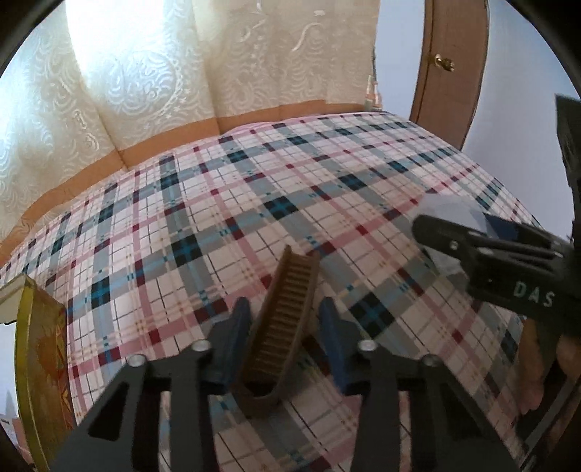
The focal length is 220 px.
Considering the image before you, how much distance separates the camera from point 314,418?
0.09 m

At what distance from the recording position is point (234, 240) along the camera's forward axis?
16.1 centimetres

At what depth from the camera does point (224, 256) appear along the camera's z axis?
0.498 ft

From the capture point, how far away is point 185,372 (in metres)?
0.06

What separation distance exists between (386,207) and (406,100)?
0.59 m

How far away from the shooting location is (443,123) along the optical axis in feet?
1.89

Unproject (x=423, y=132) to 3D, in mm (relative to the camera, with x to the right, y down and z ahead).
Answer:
(283, -236, 340)

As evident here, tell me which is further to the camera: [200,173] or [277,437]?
[200,173]

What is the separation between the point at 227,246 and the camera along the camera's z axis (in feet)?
0.52

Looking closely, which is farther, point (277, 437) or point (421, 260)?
point (421, 260)

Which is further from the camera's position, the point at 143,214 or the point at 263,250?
the point at 143,214

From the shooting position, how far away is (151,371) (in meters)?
0.06

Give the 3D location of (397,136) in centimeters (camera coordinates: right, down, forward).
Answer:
(19.1, -18.8, 30.3)

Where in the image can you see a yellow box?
[40, 363]

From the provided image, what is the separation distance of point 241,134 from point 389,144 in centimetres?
21.5

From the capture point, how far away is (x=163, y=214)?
180 mm

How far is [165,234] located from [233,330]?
118 millimetres

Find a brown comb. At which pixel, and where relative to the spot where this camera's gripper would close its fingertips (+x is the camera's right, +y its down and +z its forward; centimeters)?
(281, 327), offset (-0.1, 0.5, -2.4)

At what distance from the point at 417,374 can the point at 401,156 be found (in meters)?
0.28
